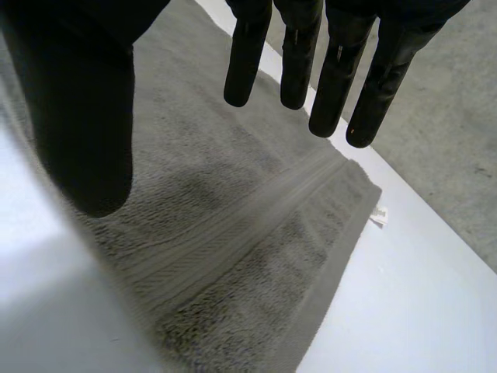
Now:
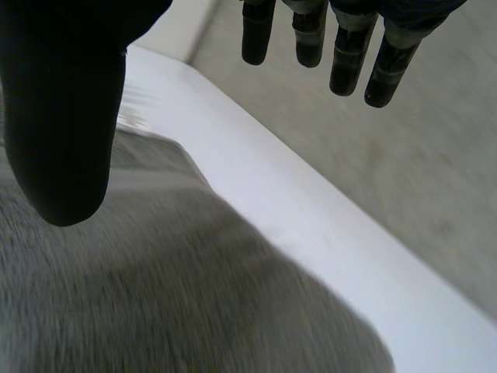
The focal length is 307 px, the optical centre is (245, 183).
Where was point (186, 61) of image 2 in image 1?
out of view
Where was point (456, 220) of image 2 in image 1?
[395, 99]
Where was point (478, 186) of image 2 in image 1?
[418, 68]
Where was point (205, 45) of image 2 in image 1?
out of view
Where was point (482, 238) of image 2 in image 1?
[413, 115]
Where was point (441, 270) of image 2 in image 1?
[376, 144]
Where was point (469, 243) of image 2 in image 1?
[402, 120]
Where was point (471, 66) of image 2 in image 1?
out of view
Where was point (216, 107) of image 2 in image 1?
out of view
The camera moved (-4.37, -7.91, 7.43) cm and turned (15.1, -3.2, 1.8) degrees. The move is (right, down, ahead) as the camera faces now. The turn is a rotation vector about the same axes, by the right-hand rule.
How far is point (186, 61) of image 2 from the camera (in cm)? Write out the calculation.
Same point in image 1: out of view, so can't triangulate
Estimated depth ≈ 90.0 cm
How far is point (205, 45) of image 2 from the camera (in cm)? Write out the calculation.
Same point in image 1: out of view, so can't triangulate
Estimated depth ≈ 87.6 cm
